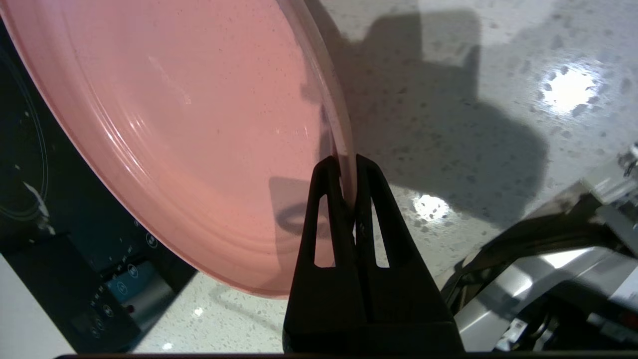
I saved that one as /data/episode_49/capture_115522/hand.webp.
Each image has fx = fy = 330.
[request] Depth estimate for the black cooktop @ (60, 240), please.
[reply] 12.3 inches
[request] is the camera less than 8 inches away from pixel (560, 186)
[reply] yes
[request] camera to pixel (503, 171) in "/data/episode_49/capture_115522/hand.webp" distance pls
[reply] 5.2 inches
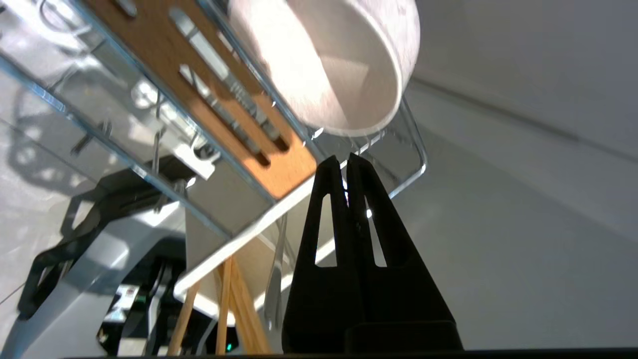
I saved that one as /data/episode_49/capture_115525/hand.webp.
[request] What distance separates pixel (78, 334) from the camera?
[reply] 24.3 inches
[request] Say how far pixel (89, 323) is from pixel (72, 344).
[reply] 2.2 inches
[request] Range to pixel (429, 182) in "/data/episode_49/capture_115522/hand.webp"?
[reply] 5.8 inches
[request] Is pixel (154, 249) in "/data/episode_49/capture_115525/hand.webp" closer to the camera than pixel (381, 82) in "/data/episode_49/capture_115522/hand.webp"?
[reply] no
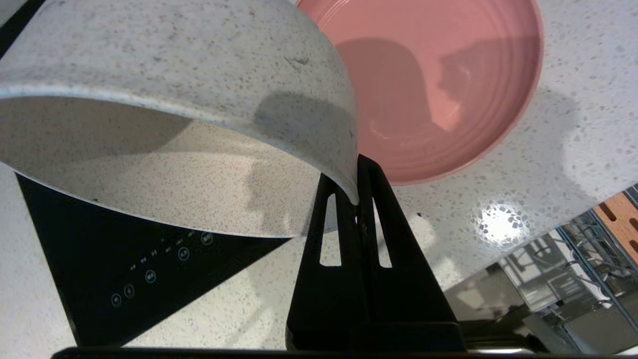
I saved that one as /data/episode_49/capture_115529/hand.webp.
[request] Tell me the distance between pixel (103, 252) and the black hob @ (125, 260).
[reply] 1.2 inches
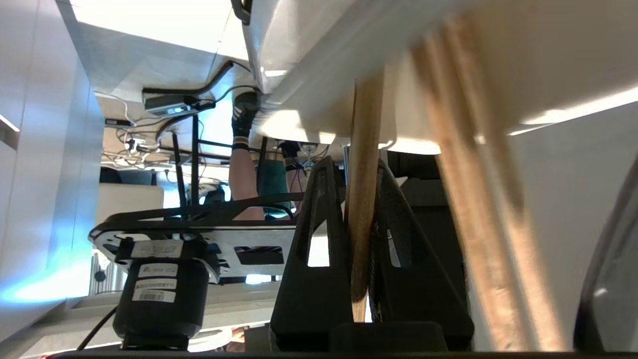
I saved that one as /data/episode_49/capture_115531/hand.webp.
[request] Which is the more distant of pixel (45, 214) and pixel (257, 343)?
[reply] pixel (257, 343)
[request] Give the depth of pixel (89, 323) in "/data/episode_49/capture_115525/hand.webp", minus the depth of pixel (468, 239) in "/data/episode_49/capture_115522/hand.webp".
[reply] 18.5 inches
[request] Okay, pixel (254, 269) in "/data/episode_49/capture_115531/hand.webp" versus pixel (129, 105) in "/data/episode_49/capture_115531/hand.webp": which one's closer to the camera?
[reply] pixel (254, 269) in "/data/episode_49/capture_115531/hand.webp"
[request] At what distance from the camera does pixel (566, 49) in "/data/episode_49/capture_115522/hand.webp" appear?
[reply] 4.4 inches
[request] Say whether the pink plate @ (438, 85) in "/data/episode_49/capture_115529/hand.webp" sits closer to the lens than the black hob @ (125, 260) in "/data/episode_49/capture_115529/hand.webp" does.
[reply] yes
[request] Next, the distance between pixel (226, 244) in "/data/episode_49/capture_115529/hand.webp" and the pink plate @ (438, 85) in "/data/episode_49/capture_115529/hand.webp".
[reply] 8.7 inches
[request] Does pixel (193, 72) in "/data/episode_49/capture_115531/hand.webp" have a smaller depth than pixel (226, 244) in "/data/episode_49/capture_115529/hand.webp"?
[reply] no
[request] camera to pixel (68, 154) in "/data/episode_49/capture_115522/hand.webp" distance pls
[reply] 10.5 inches
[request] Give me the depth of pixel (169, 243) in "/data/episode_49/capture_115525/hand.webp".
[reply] 23.6 inches
